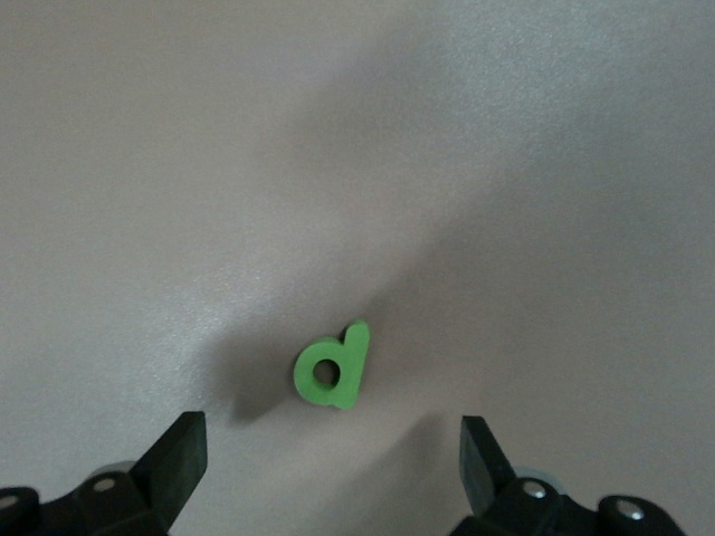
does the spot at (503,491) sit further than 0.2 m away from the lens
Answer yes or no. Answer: No
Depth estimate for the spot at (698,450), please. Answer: 0.170 m
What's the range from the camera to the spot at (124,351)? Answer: 0.165 m
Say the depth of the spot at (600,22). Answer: 0.155 m
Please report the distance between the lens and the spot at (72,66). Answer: 0.155 m
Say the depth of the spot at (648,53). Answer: 0.156 m
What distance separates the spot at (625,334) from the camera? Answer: 0.166 m
